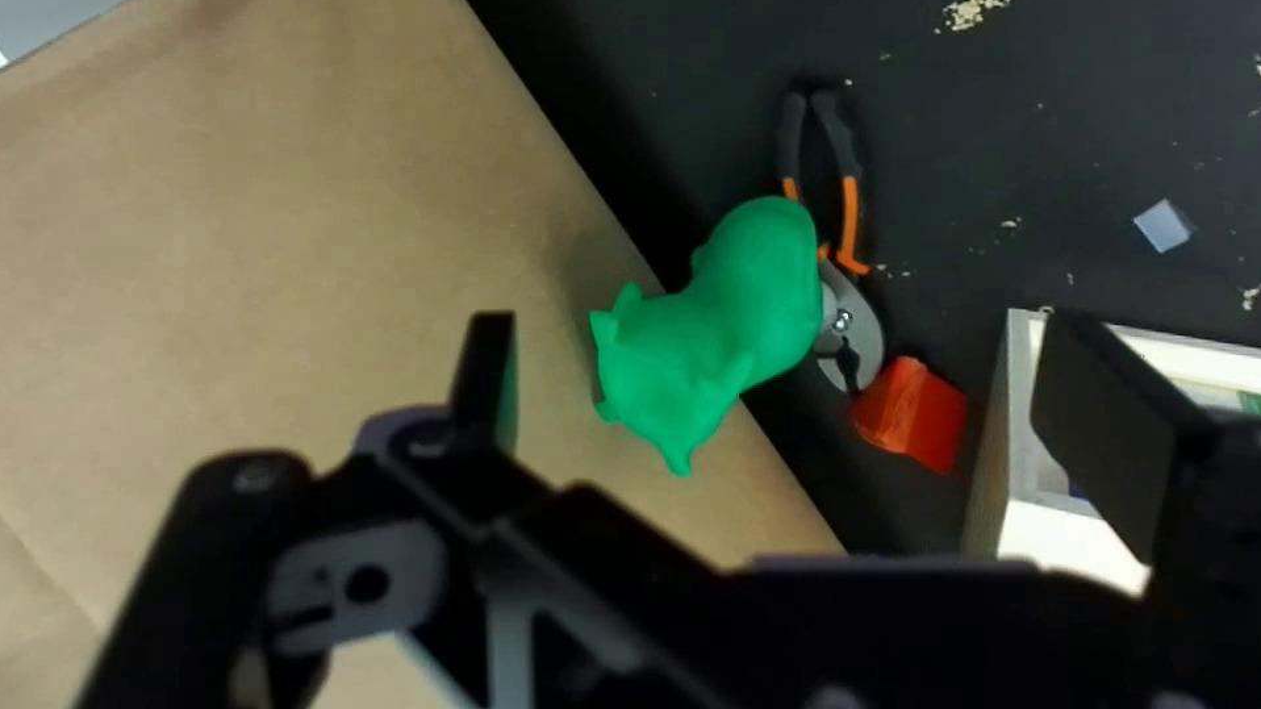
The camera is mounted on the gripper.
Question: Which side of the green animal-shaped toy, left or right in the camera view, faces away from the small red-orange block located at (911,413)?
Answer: left

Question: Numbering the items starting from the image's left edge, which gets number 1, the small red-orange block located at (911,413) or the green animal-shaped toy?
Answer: the green animal-shaped toy

